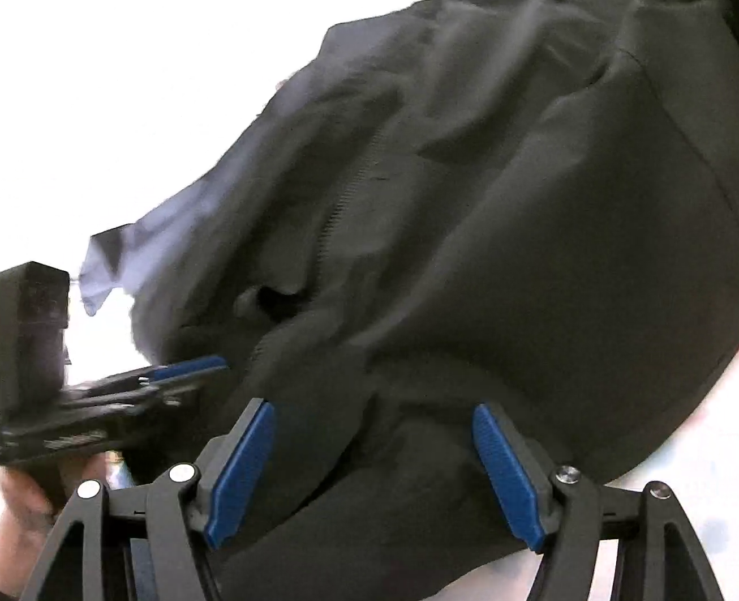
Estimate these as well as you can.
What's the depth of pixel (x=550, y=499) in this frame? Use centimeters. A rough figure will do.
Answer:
6 cm
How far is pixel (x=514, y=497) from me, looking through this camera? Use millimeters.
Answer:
75 mm
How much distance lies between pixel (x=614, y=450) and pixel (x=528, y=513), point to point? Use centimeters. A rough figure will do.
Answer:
9 cm
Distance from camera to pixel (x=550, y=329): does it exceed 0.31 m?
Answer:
No
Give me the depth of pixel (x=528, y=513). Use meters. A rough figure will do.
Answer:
0.06 m
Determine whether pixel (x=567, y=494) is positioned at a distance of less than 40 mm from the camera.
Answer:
No
